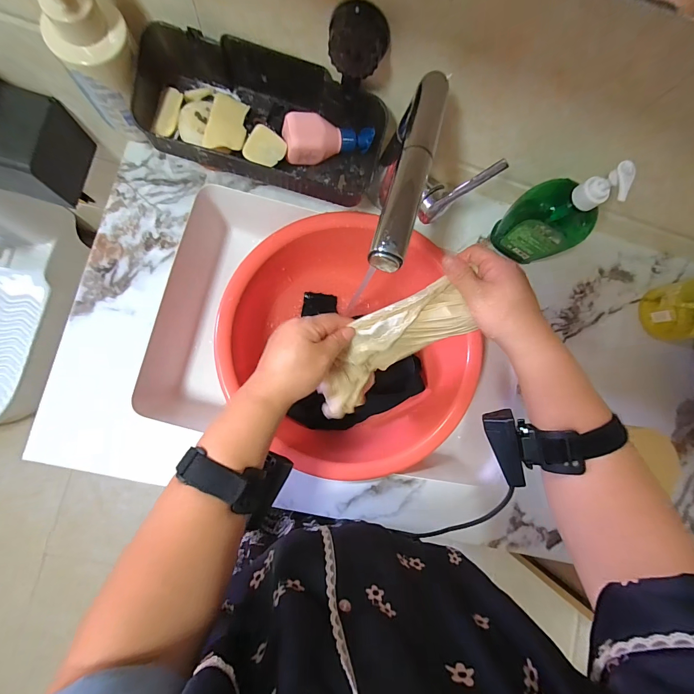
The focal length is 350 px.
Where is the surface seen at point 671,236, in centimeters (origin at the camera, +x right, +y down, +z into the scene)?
(48.8, -16.6, 52.7)

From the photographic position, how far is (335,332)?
14.04 inches

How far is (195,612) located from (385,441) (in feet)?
1.012

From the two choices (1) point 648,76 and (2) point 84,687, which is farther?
(1) point 648,76

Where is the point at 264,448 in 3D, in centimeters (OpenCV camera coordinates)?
(-7.1, 8.7, 30.1)

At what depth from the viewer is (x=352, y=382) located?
1.371 ft

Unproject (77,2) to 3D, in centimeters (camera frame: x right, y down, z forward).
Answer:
(-23.7, -30.4, 30.8)

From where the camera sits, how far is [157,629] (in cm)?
22.4

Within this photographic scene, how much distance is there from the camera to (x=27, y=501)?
49.33 inches

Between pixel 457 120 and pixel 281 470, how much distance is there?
43.4 centimetres

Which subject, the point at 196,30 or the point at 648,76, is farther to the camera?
the point at 196,30

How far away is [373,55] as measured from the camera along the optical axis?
0.322 m

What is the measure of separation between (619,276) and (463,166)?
31.4cm

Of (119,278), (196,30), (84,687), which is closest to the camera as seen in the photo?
(84,687)

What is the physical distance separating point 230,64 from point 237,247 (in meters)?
0.239

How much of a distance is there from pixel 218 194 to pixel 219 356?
245 mm

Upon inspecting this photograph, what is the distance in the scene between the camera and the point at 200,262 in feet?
1.689

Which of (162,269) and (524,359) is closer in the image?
(524,359)

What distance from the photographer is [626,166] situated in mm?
345

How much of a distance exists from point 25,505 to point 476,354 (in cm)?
163.3

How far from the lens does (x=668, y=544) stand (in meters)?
0.258

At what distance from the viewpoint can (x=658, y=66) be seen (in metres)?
0.299

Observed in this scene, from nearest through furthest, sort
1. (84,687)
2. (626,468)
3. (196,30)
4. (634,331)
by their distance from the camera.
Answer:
(84,687)
(626,468)
(196,30)
(634,331)
